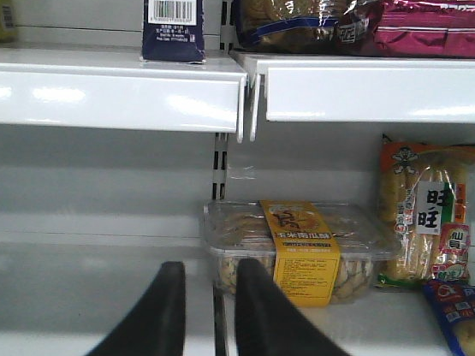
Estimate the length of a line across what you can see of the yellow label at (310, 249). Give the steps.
Actual size ~ 7.5 cm
Edge pixels: (276, 256), (338, 245)
Apparent size = sqrt((338 - 276)**2 + (256 - 245)**2) = 63 px
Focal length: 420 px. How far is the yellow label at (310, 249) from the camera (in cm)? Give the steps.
Depth = focal length * actual size / apparent size = 420 * 7.5 / 63 = 50.0 cm
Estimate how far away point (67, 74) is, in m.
0.23
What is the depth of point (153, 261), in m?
0.62
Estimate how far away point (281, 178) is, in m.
0.62
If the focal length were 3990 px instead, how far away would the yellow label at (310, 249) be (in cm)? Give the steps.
Depth = focal length * actual size / apparent size = 3990 * 7.5 / 63 = 475.0 cm
